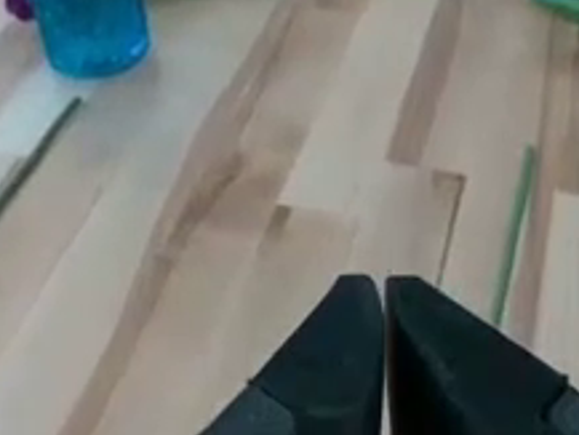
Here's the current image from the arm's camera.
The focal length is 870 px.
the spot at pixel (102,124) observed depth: 48 cm
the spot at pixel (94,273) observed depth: 41 cm
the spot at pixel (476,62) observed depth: 50 cm
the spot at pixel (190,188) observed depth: 44 cm
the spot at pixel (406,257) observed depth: 40 cm
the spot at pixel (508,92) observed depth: 48 cm
